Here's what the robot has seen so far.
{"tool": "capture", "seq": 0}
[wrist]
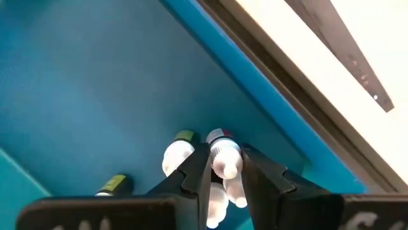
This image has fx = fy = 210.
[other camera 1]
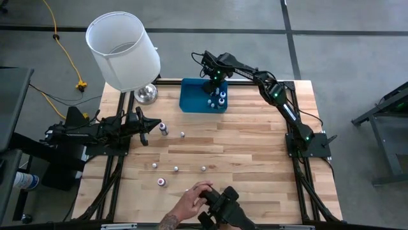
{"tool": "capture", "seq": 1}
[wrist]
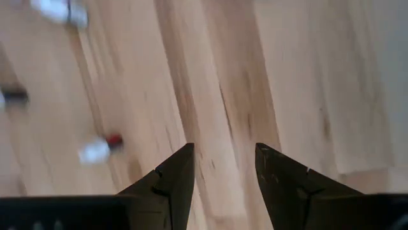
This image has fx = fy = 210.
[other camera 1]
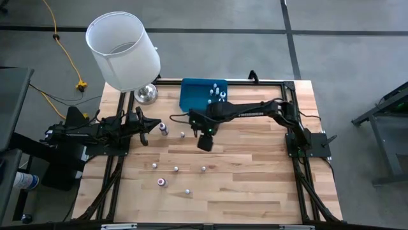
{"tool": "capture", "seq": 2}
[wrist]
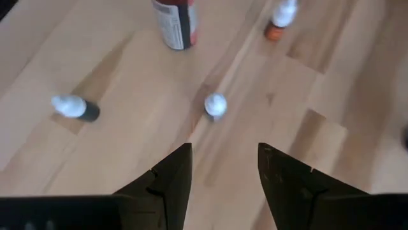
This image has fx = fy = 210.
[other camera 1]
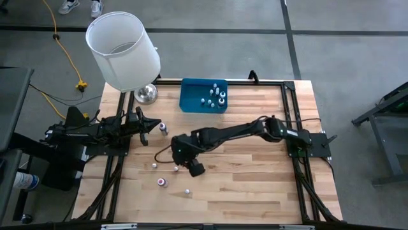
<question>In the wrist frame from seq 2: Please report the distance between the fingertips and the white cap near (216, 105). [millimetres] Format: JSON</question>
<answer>{"answer_mm": 67}</answer>
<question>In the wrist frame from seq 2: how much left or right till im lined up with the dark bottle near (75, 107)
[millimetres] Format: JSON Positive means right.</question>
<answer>{"right_mm": -116}</answer>
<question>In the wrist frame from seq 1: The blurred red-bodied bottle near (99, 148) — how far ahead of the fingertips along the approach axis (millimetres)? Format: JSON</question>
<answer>{"answer_mm": 71}</answer>
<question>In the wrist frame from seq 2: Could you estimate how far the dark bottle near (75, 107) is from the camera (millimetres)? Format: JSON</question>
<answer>{"answer_mm": 164}</answer>
